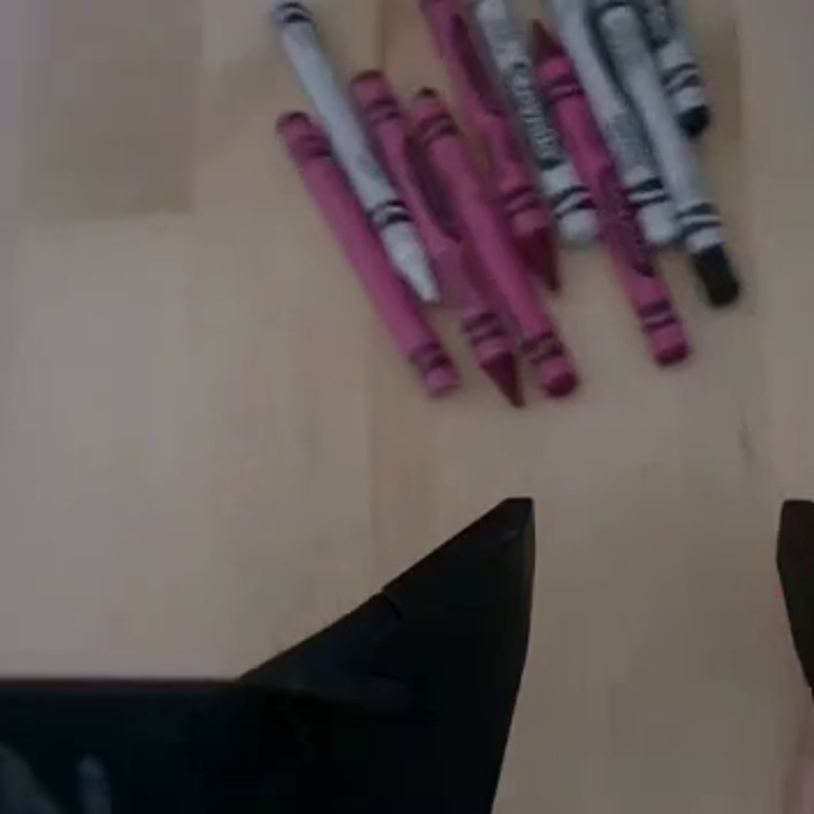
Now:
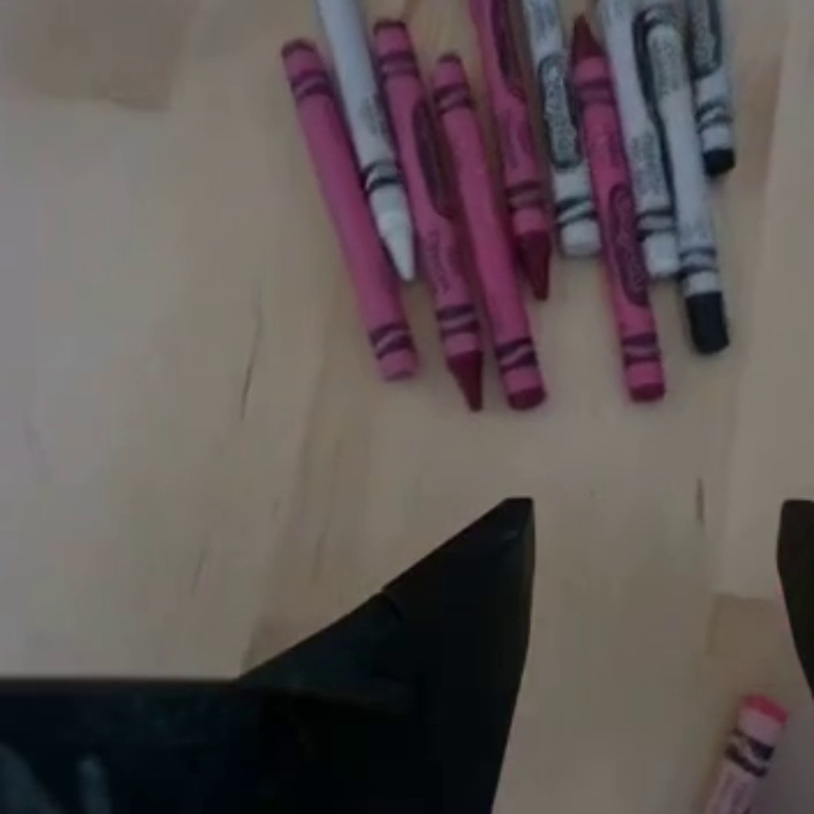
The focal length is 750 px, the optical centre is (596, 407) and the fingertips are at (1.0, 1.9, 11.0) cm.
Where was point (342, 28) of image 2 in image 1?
[323, 90]
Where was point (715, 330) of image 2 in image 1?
[726, 281]
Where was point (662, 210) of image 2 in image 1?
[650, 182]
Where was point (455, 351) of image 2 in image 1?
[486, 356]
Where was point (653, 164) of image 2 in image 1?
[632, 141]
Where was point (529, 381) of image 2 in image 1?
[559, 370]
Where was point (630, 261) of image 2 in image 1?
[630, 236]
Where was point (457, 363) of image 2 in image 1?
[491, 367]
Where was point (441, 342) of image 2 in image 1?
[473, 351]
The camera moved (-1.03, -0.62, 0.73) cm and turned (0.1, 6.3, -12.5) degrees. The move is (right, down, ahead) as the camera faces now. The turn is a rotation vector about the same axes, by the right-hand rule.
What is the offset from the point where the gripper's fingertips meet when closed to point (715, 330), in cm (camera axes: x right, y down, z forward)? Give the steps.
Match in image 1: (726, 281)
Lens distortion: small
With the camera's turn undone = (726, 281) rotated by (-0.1, -6.3, 12.5) degrees = (666, 306)
Shift in x = 666 − 715 = -49 px
Pixels from centre = 666 − 596 = 70 px
Depth = (focal length × move right − pixels from centre × move ahead) ÷ shift = (750 × (-1.03) − 70 × 0.73) ÷ (-49) = (-772.5 − 51.1) ÷ (-49) = -823.6 ÷ (-49) = 16.8 cm
Right of the camera = (x − centre x) × depth ÷ focal length = (715 − 596) × 16.8 ÷ 750 = 2.7 cm
Down from the camera = (y − centre y) × depth ÷ focal length = (330 − 407) × 16.8 ÷ 750 = -1.7 cm
Offset = (right, down, depth) − fingertips = (2.7, -1.7, 16.8) − (1.0, 1.9, 11.0) = (1.7, -3.6, 5.8) cm
Between the fingers? no
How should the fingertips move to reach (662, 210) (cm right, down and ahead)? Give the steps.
Match in image 1: (650, 182)
Lens distortion: small
With the camera's turn undone = (650, 182) rotated by (-0.1, -6.3, 12.5) degrees = (615, 193)
Shift in x = 615 − 662 = -47 px
Pixels from centre = 615 − 596 = 19 px
Depth = (focal length × move right − pixels from centre × move ahead) ÷ shift = (750 × (-1.03) − 19 × 0.73) ÷ (-47) = (-772.5 − 13.87) ÷ (-47) = -786.37 ÷ (-47) = 16.7 cm
Right of the camera = (x − centre x) × depth ÷ focal length = (662 − 596) × 16.7 ÷ 750 = 1.5 cm
Down from the camera = (y − centre y) × depth ÷ focal length = (210 − 407) × 16.7 ÷ 750 = -4.4 cm
Offset = (right, down, depth) − fingertips = (1.5, -4.4, 16.7) − (1.0, 1.9, 11.0) = (0.5, -6.3, 5.7) cm
Between the fingers? no
